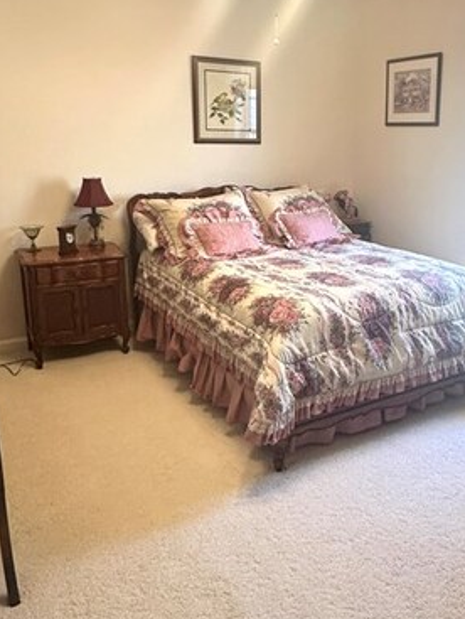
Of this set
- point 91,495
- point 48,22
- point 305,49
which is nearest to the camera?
point 91,495

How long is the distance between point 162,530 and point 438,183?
2902 millimetres

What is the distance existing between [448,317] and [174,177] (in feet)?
7.39

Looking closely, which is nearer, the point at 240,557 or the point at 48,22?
the point at 240,557

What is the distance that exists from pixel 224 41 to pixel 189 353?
2.26 meters

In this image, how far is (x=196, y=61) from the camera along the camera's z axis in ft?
13.6

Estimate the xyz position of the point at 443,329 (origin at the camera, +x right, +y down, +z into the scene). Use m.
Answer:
(1.09, 0.10, 2.92)

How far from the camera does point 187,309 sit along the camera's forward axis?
3.42 meters

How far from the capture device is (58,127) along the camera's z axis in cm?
393

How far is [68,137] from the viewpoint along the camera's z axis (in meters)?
3.97

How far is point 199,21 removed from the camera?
409 centimetres

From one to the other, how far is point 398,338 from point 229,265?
113 cm

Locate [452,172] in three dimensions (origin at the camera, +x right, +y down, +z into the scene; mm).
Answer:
(1512, -939, 3834)

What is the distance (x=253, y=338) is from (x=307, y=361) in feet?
0.95

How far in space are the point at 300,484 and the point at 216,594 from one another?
657 millimetres

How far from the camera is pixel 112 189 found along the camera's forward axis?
416 cm

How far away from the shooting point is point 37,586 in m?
2.12

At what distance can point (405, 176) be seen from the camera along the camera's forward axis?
14.0ft

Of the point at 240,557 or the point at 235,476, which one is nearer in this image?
the point at 240,557

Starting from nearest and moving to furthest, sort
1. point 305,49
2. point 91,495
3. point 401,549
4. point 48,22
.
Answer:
1. point 401,549
2. point 91,495
3. point 48,22
4. point 305,49

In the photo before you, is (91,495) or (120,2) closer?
(91,495)

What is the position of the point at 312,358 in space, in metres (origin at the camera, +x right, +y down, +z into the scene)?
(0.37, 0.21, 2.64)

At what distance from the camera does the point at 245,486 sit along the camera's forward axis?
101 inches
